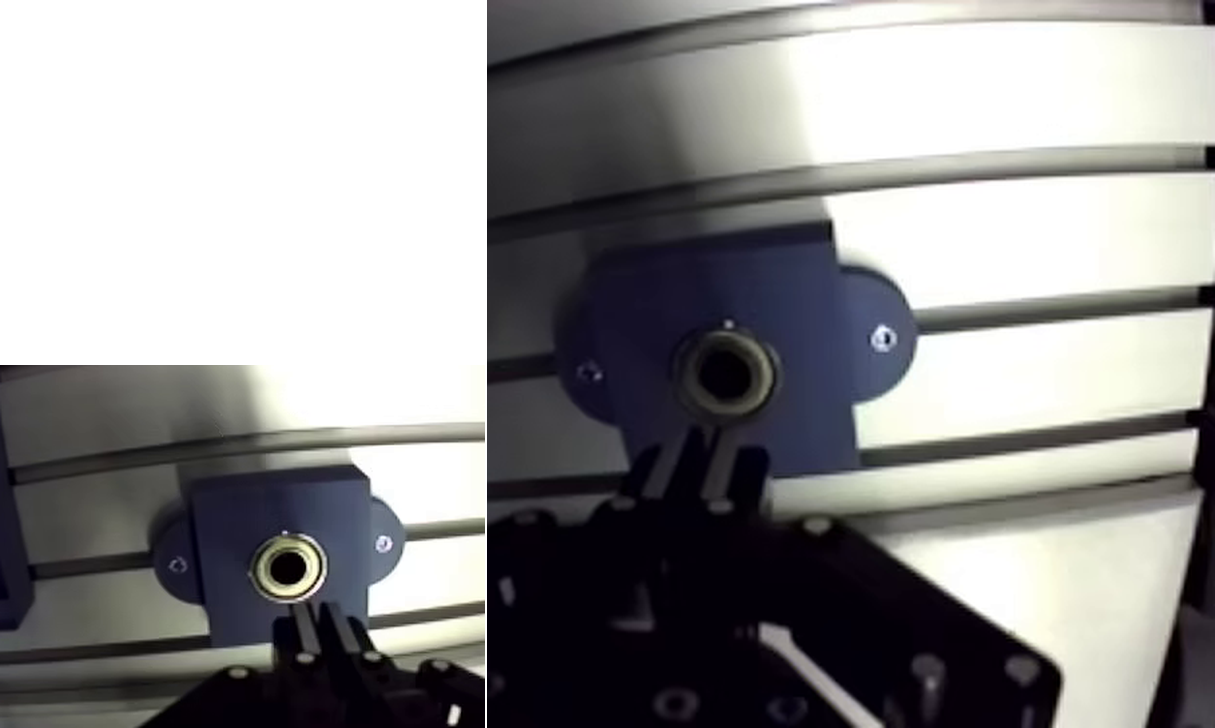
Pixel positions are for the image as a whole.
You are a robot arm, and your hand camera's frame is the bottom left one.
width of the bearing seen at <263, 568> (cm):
3.3
